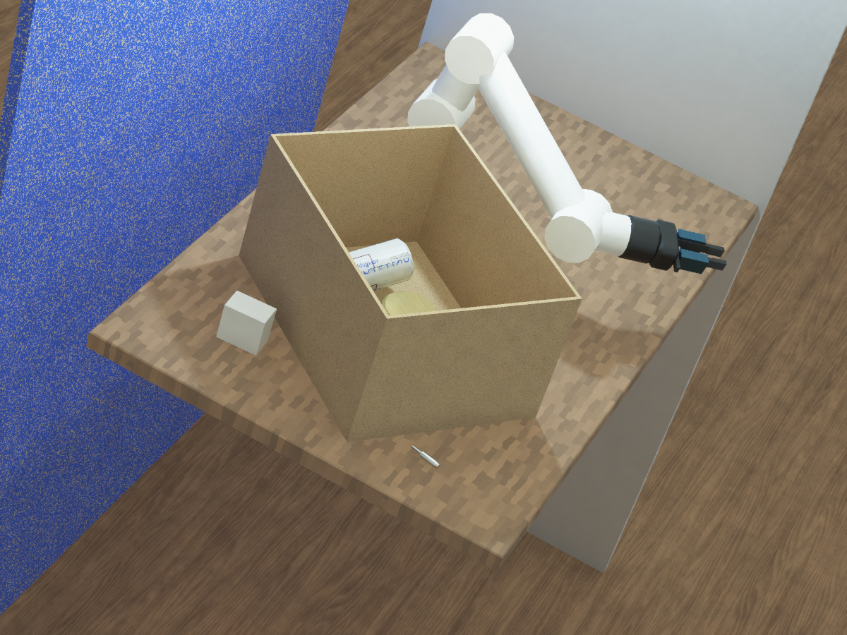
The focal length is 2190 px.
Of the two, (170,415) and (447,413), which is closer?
(447,413)

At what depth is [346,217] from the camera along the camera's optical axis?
10.639 feet

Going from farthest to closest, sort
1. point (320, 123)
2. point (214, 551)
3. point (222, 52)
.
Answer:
point (320, 123) → point (214, 551) → point (222, 52)

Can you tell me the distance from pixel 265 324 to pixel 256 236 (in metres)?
0.189

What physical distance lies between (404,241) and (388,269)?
18.4 centimetres

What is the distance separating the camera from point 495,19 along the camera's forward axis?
3241 mm

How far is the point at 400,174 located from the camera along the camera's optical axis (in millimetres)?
3232

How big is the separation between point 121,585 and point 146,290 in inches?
37.01

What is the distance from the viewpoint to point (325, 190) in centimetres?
318.7

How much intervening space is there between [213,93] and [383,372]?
77.6 centimetres

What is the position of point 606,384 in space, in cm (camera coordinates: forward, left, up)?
(319.7, -26.7, -9.7)

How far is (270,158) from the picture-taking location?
3.081 meters

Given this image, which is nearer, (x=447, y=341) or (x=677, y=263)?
(x=447, y=341)

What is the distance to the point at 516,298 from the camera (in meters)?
3.103

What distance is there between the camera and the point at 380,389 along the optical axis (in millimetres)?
2908

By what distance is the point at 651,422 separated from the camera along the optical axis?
3.992 metres

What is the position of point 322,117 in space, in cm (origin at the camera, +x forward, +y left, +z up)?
(518.2, 23.8, 47.3)
